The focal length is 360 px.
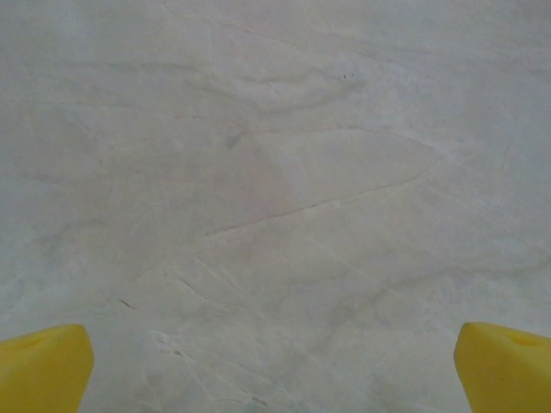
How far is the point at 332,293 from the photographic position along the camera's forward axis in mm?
138

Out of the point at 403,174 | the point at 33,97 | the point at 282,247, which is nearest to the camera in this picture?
the point at 282,247

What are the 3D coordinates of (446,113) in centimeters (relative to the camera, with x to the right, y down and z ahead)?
(9.2, -5.0, 19.5)

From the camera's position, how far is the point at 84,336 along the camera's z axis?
96 millimetres

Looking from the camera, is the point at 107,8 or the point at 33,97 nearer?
the point at 33,97

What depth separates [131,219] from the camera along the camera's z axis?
0.153 m

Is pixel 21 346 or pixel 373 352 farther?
pixel 373 352

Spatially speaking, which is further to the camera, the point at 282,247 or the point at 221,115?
the point at 221,115

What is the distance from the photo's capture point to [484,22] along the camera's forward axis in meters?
0.244

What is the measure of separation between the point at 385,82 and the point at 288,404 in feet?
0.569

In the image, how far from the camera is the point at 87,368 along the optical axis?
0.316 ft

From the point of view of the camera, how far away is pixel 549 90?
20.8cm

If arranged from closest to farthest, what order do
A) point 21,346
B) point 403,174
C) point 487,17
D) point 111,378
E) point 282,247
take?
point 21,346, point 111,378, point 282,247, point 403,174, point 487,17

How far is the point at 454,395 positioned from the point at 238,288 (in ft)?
0.271

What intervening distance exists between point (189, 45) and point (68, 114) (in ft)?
0.272

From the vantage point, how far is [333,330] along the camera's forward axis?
0.131 metres

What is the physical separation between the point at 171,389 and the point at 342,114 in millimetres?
149

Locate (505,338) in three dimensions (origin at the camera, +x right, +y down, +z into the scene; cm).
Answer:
(5.5, 3.2, 8.6)

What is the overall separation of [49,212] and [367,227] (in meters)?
0.138

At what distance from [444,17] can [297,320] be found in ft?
0.757

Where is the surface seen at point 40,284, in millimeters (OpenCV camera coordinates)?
(-90, 30, 136)

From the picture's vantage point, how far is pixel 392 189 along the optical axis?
0.543 ft

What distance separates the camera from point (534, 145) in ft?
0.602
